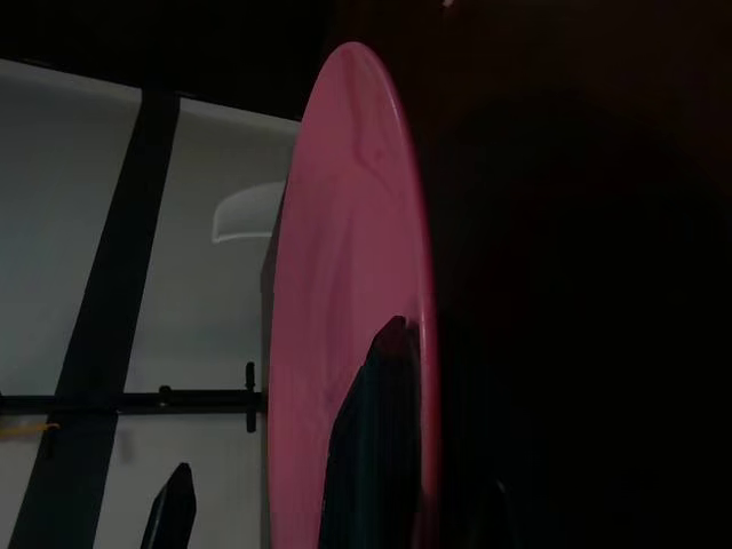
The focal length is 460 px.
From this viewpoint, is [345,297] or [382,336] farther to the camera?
[345,297]

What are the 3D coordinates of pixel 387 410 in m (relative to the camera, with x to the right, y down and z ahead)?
(0.003, 0.021, 0.071)

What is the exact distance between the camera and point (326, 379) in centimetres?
19.8

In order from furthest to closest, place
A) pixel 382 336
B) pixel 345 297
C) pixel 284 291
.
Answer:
1. pixel 284 291
2. pixel 345 297
3. pixel 382 336

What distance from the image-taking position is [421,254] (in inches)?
3.23

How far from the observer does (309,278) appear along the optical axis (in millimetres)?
220

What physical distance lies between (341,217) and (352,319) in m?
0.040

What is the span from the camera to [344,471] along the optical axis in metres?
0.072

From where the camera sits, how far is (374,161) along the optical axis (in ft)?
0.466

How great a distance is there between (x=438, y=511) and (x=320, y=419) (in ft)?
0.470

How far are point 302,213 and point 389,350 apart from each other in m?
0.158

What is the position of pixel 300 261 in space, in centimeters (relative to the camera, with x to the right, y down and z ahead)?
(-3.3, -0.5, 23.1)

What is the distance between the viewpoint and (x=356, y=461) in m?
0.070

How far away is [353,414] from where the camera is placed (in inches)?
2.95

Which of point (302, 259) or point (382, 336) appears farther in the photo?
point (302, 259)

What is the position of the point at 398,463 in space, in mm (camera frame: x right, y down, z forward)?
(5, 28, 67)

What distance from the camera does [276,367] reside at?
10.31 inches

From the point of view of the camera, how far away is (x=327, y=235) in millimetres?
198

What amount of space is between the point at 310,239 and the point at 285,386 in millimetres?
83

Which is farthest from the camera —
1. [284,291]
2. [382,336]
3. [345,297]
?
[284,291]

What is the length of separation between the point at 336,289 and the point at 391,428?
0.122 m
